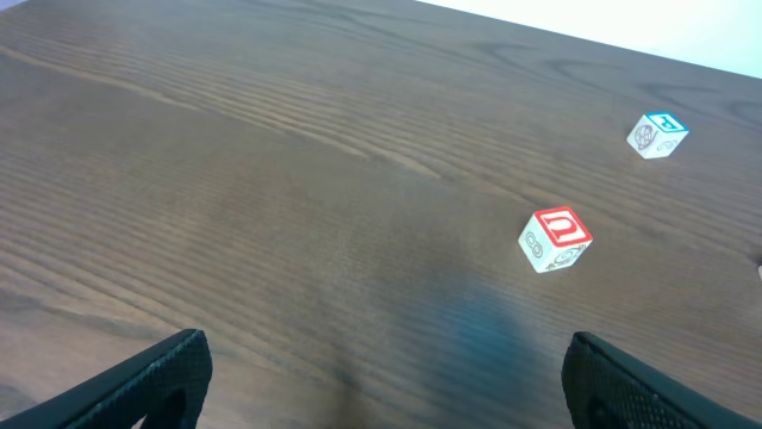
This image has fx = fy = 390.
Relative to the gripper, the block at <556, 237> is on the right.
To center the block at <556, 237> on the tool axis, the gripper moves 11.2 cm to the right and 5.0 cm down.
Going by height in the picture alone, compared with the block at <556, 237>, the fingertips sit lower.
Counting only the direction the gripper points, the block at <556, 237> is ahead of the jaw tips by 14.7 cm.
